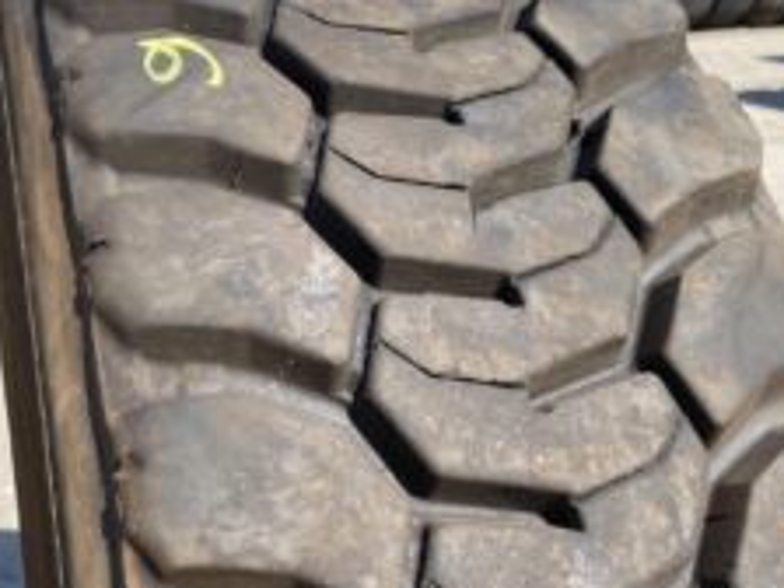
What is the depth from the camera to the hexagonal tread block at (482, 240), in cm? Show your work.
Edges: (312, 211), (603, 240)
Real size parallel to the image plane ≈ 9.6 cm
Size in the image = √((603 - 312)² + (240 - 211)²) = 292 px
Focal length ≈ 1130 px
Distance = focal length · real size / size in the image = 1130 · 9.6 / 292 = 37.2 cm
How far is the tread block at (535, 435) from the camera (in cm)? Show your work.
Edges: (359, 410), (668, 446)
Real size parallel to the image plane ≈ 9.4 cm
Size in the image = √((668 - 359)² + (446 - 410)²) = 311 px
Distance = focal length · real size / size in the image = 1130 · 9.4 / 311 = 34.2 cm
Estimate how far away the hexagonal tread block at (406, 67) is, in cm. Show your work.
Edges: (269, 41), (537, 74)
Real size parallel to the image plane ≈ 9.7 cm
Size in the image = √((537 - 269)² + (74 - 41)²) = 270 px
Distance = focal length · real size / size in the image = 1130 · 9.7 / 270 = 40.6 cm
